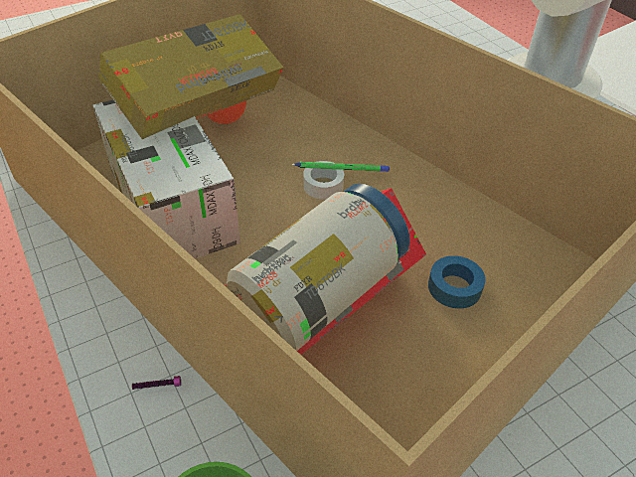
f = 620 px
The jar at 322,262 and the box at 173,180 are 8.9 inches apart.
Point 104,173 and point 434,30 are 16.7 inches apart.
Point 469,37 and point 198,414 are 30.0 inches apart.
